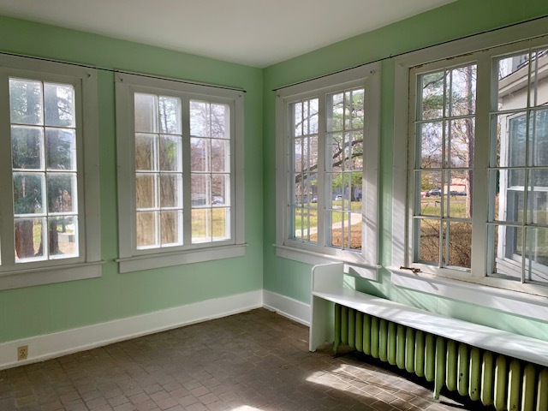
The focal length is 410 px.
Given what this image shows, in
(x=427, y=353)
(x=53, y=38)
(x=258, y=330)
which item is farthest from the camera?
(x=258, y=330)

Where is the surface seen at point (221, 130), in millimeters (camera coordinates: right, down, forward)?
(-637, -906, 4984)

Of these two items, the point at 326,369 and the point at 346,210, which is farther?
the point at 346,210

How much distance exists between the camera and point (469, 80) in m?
3.24

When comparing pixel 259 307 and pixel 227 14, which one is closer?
pixel 227 14

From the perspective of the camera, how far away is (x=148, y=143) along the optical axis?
441cm

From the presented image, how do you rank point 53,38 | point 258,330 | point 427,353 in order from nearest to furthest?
1. point 427,353
2. point 53,38
3. point 258,330

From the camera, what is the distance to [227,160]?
504cm

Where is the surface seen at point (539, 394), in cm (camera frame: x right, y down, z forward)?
(161, 115, 250)

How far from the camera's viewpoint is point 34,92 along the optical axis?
3756 mm

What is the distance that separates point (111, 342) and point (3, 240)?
4.69ft

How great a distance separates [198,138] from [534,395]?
12.6 ft

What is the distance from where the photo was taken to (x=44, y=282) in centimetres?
381

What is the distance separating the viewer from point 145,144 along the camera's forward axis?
173 inches

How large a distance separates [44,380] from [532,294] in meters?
3.83

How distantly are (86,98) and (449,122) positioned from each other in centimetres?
332

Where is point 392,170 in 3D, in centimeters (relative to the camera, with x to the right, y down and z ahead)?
(108, -32, 376)

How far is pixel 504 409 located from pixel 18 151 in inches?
173

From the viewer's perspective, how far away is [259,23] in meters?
3.75

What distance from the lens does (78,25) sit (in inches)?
149

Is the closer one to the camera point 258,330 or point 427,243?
point 427,243

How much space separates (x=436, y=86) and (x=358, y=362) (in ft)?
8.31

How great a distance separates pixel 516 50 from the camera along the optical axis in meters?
2.92
